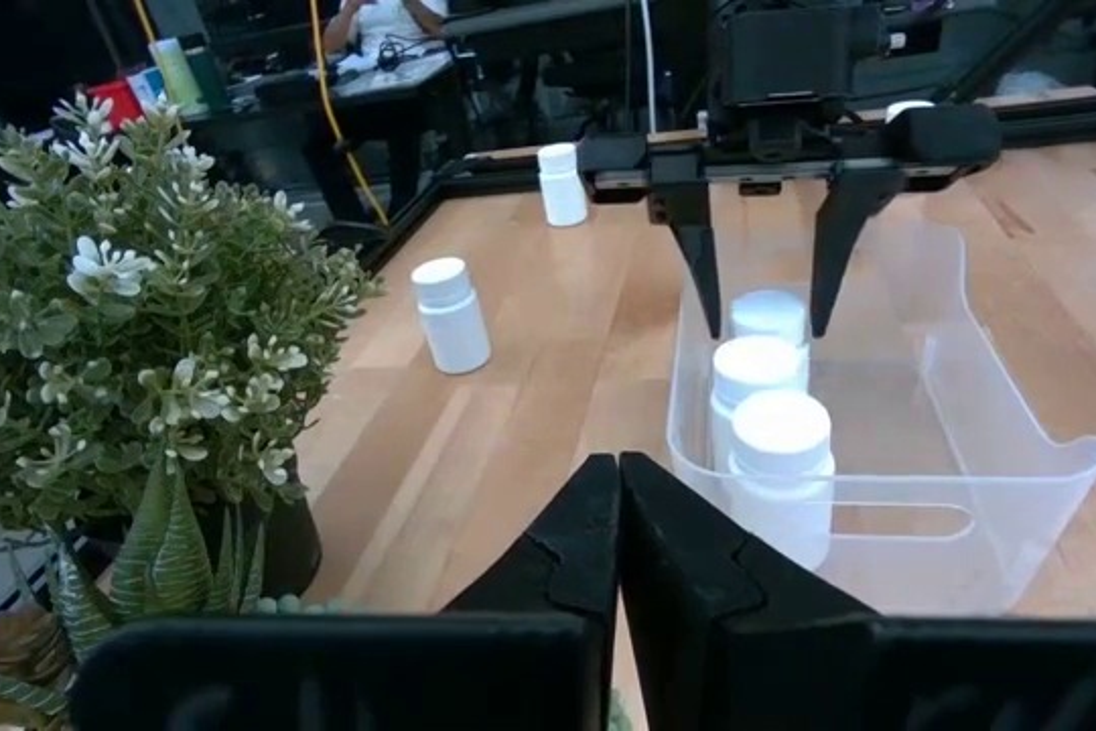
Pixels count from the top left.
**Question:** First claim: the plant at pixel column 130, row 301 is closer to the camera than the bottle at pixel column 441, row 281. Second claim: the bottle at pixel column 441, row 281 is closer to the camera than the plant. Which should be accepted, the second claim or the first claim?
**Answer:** the first claim

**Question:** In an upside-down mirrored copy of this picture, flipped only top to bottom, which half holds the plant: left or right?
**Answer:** left

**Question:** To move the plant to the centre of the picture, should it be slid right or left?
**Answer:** right

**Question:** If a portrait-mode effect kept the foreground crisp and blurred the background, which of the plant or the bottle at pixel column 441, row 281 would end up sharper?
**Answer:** the plant

